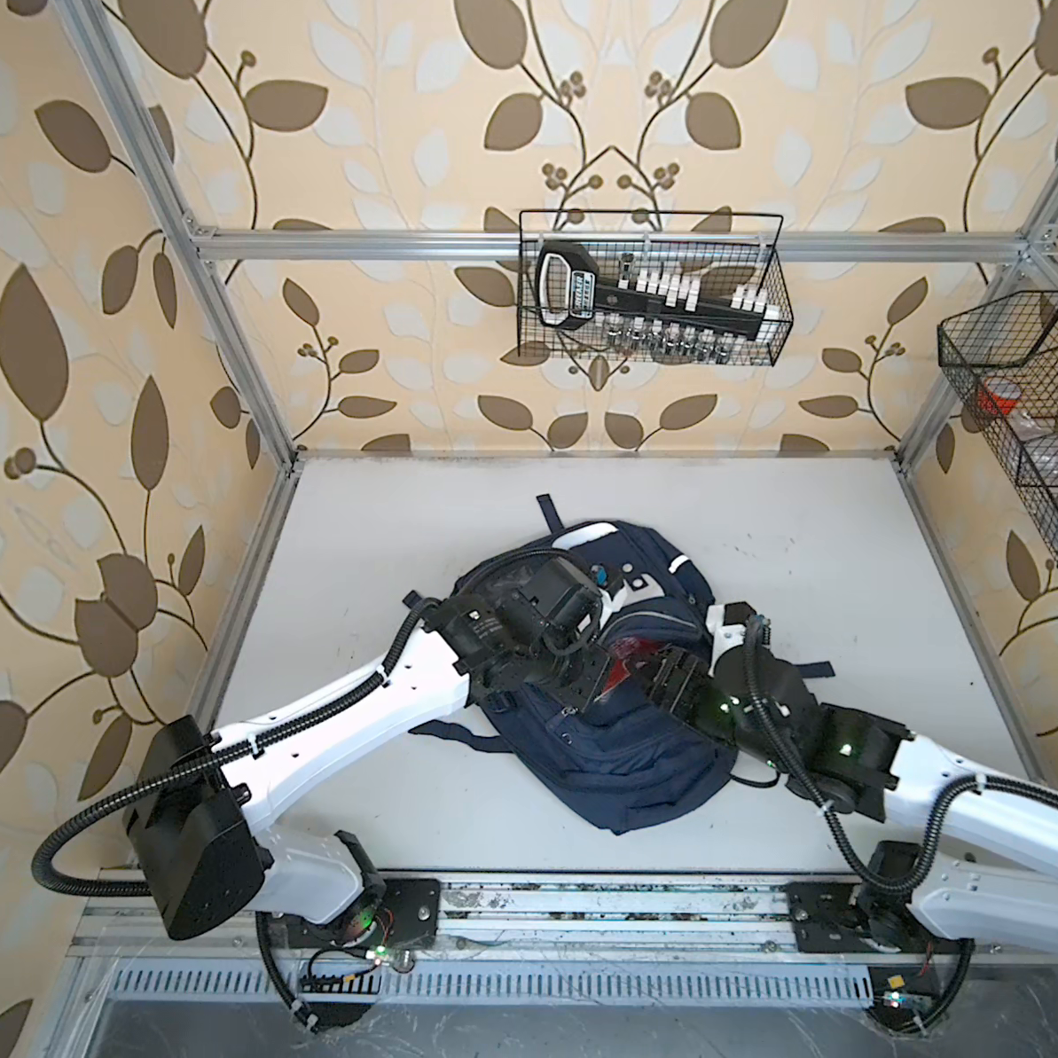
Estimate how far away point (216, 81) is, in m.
0.803
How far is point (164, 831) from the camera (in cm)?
44.4
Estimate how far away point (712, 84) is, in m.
0.793
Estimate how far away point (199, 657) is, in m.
1.016
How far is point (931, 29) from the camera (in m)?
0.756
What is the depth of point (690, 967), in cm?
72.0
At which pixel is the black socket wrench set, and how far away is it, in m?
(625, 302), 0.865 m
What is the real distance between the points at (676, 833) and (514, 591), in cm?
41.4
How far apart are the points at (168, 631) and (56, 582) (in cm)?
21.8
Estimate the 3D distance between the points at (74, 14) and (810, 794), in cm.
110.4
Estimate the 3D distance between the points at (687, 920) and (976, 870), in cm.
31.8
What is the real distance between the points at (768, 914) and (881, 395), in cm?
85.7
